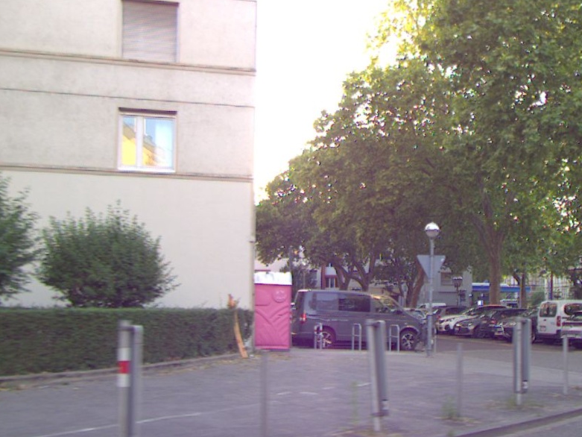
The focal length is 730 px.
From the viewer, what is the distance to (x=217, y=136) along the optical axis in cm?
2148

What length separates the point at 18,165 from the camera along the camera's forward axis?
20.4 metres

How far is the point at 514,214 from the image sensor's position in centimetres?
4321

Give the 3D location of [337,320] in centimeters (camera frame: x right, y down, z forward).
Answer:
(161, 332, 2474)

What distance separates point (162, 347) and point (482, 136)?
15995 mm

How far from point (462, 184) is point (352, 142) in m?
7.62

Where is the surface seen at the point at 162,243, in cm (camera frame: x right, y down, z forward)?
(-360, 69, 2086)

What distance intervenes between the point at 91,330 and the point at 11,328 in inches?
56.4

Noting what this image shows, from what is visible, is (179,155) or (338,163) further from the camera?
(338,163)

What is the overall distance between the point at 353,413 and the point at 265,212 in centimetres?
6474

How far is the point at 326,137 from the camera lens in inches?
1609

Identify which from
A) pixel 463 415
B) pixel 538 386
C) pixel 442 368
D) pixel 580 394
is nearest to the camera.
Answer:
pixel 463 415

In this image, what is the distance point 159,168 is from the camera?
2105cm

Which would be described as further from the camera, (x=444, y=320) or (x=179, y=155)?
(x=444, y=320)

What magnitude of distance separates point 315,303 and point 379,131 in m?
19.4

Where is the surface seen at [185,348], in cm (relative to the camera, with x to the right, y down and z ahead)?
(-211, 254, 1481)

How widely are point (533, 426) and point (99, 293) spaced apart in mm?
9401

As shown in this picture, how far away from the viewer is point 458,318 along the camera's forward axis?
120 feet

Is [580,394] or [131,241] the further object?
[131,241]

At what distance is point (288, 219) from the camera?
70.8 m

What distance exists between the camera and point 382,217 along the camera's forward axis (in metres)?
52.9

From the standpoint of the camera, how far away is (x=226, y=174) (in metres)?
21.4

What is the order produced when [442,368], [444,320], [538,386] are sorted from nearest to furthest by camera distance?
1. [538,386]
2. [442,368]
3. [444,320]
